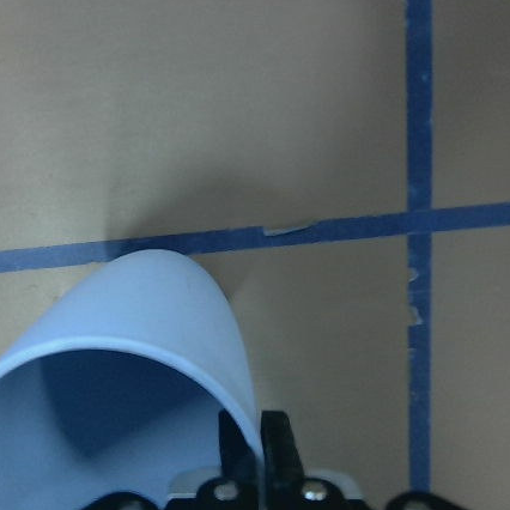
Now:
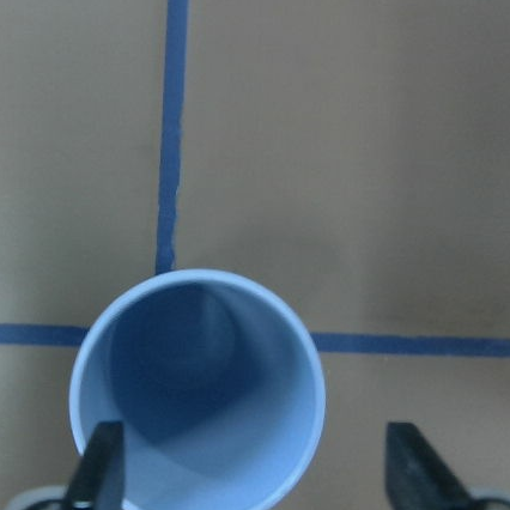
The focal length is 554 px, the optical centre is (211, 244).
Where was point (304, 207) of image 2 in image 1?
out of view
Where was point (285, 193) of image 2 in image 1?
out of view
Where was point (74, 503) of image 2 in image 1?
on the gripper
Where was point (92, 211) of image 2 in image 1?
out of view
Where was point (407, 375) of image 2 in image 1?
out of view
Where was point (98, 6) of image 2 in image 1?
out of view
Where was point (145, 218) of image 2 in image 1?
out of view
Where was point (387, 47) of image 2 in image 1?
out of view
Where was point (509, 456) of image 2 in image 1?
out of view
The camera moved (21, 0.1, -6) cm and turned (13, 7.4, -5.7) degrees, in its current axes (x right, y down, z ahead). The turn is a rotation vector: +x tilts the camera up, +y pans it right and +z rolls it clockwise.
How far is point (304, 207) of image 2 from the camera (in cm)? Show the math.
Match in image 1: out of view, so can't triangulate
Depth ≈ 32.8 cm
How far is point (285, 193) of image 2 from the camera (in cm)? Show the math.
Match in image 1: out of view, so can't triangulate
Depth ≈ 32.6 cm
